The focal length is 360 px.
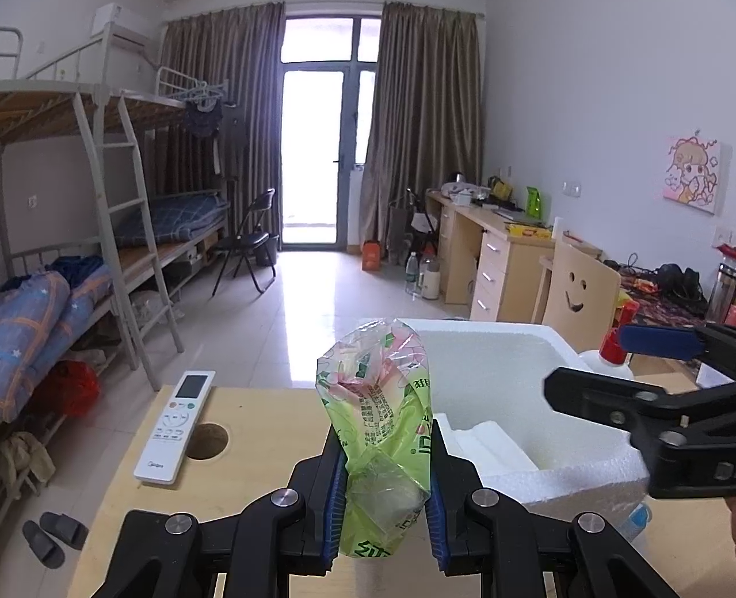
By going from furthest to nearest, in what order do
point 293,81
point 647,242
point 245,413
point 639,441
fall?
point 293,81, point 647,242, point 245,413, point 639,441

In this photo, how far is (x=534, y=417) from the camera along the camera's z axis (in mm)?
265

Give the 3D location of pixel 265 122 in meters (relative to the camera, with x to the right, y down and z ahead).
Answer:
(-1.004, -1.744, 3.075)

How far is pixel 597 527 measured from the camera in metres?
0.055

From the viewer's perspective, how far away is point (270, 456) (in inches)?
13.18

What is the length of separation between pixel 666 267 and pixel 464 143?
2698mm

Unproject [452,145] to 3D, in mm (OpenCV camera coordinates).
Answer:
(819, -1552, 3242)

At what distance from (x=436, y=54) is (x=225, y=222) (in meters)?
2.644

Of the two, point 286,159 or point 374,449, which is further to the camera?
point 286,159

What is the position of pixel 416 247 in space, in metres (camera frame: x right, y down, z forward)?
(0.412, -0.438, 2.981)

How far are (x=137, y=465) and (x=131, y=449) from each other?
0.167 feet

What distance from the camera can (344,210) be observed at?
361.8 centimetres

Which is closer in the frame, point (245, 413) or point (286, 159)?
point (245, 413)

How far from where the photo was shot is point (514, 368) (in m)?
0.279

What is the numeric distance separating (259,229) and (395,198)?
4.297ft

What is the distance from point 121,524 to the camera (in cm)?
22.0

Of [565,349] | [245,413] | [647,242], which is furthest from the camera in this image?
[647,242]

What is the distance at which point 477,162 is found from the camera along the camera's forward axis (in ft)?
10.698

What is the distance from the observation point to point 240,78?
282.8 centimetres

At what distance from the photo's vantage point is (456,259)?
2439 millimetres

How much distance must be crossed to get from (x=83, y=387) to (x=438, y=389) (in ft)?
5.365

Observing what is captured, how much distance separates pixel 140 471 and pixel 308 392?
236 mm

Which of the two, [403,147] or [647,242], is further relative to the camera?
[403,147]
